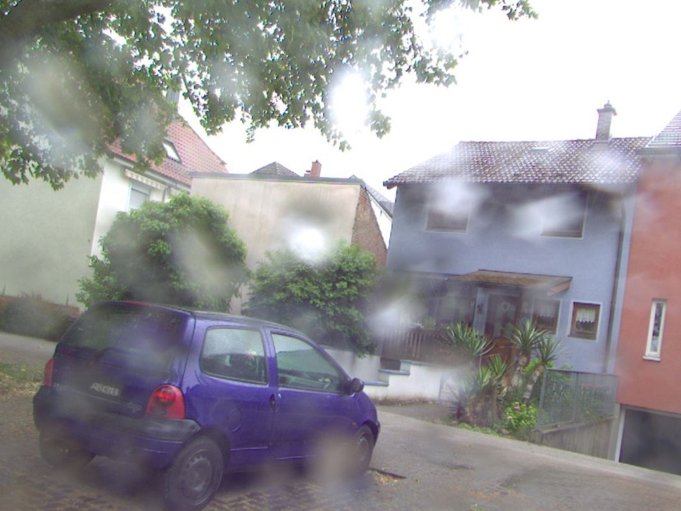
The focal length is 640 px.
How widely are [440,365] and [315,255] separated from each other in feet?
15.7

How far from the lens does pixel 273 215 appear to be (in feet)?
75.3

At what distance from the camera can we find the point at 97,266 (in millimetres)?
22276

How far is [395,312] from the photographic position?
1990cm

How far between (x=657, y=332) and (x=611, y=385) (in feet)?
8.75

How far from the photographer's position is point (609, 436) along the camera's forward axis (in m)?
14.5

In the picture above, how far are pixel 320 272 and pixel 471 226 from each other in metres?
4.49

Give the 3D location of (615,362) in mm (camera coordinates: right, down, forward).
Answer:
(6884, 2549, 15631)

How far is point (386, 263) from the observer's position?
1965 centimetres

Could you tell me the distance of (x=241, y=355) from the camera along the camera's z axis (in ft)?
17.8

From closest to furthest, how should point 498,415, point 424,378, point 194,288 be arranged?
point 498,415 → point 424,378 → point 194,288

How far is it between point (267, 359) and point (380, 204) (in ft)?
158

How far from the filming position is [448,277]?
1867cm

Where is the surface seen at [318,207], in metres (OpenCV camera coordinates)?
(-0.72, -1.54, 22.21)

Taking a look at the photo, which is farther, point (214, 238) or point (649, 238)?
point (214, 238)

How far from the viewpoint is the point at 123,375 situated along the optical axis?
4.66 metres

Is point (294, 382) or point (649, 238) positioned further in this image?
point (649, 238)

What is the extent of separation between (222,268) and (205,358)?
13982 mm

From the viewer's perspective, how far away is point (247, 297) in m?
22.9

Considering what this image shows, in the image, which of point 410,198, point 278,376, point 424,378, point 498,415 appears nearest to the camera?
point 278,376

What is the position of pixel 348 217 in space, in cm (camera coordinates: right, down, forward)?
(30, -117, 2156)

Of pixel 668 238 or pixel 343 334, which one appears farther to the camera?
pixel 343 334

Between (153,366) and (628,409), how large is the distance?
1418 cm
